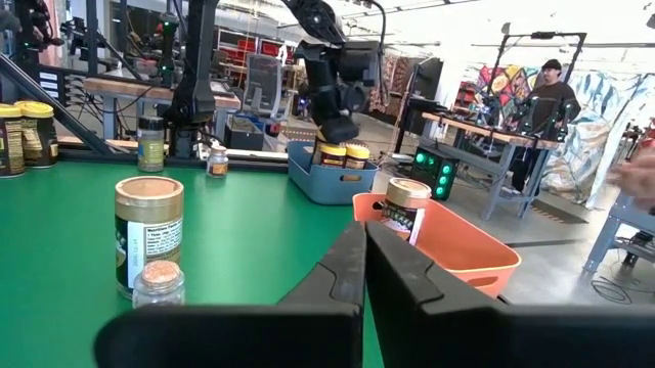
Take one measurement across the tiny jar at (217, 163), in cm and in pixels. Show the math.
Physical span ≈ 7.0 cm
Edges: (217, 144), (217, 177)
Span in the image = 177 − 144 = 33 px
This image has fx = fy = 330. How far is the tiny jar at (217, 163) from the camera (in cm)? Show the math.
Distance from the camera = focal length × physical span ÷ span in the image = 330 × 7.0 ÷ 33 = 70.0 cm
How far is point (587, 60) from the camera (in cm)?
426.0
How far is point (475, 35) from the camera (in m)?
4.60
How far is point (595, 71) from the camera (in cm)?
410.4
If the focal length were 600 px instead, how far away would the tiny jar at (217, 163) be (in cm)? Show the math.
Distance from the camera = focal length × physical span ÷ span in the image = 600 × 7.0 ÷ 33 = 127.3 cm
